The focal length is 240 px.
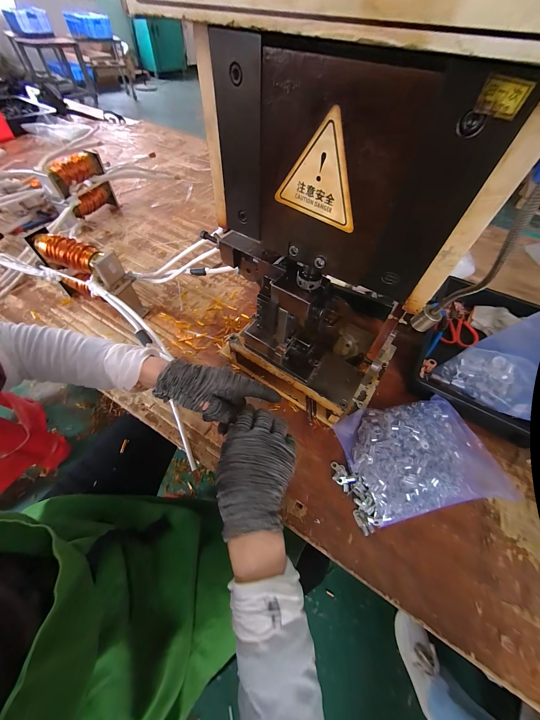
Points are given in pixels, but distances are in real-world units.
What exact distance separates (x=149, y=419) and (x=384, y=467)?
41.0 cm

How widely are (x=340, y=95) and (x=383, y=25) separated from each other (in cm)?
4.7

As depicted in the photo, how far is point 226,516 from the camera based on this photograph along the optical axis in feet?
0.818

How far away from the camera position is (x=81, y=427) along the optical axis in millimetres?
1079

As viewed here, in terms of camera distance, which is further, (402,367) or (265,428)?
(402,367)

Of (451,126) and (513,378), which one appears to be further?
(513,378)

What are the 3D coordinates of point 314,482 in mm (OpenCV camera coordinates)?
(74, 201, 401)

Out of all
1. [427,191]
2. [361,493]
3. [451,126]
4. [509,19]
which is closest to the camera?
[509,19]

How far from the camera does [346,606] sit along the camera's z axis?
2.741 feet

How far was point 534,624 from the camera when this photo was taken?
31.3cm

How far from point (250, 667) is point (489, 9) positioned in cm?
40.6

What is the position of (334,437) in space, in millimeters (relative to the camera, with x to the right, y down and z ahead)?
(117, 141, 441)

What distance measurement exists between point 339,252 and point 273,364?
23.1 cm

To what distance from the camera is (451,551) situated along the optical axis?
35.4 cm

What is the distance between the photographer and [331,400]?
39.2cm

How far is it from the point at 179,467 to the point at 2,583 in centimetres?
89.3

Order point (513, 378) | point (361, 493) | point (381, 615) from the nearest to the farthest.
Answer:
point (361, 493)
point (513, 378)
point (381, 615)

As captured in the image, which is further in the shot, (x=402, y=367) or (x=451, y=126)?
(x=402, y=367)

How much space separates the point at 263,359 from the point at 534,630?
505 mm

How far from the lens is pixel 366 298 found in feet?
1.883

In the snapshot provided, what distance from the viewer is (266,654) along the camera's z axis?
0.198 meters

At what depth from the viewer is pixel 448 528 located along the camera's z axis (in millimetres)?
370

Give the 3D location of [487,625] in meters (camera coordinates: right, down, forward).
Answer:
(0.278, 0.341, 0.312)
